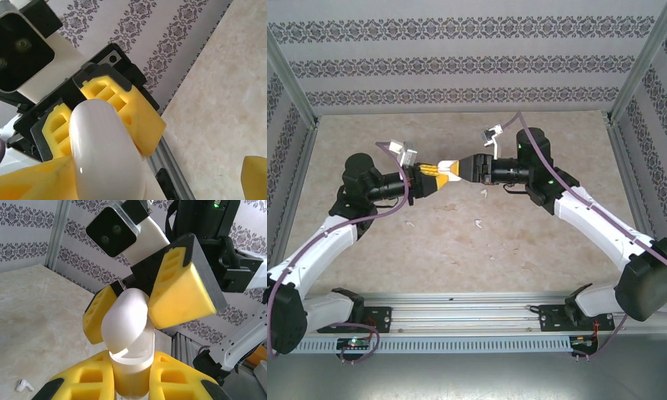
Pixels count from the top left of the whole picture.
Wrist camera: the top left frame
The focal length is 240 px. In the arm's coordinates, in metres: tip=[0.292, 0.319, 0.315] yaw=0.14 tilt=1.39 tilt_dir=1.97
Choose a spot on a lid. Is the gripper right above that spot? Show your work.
Lid: pixel (108, 163)
Spot straight below the gripper: (162, 167)
Error right in the picture ≈ -0.004 m
Error up in the picture ≈ -0.004 m
Picture right, in the arm's axes = (cos(yaw), sin(yaw)) = (cos(0.14), sin(0.14)) = (0.990, 0.140)
Picture up, in the arm's axes = (-sin(yaw), cos(yaw)) = (-0.140, 0.990)
Move = error right × picture right + error up × picture up = -0.004 × (0.990, 0.140) + (-0.004) × (-0.140, 0.990) = (-0.003, -0.005) m
Target = tip + move = (0.292, 0.319) + (-0.003, -0.005) = (0.289, 0.314) m
Distance to move = √((-0.003)² + (-0.005)²) = 0.006 m
Lined up (within 0.02 m)? 0.006 < 0.02, so yes
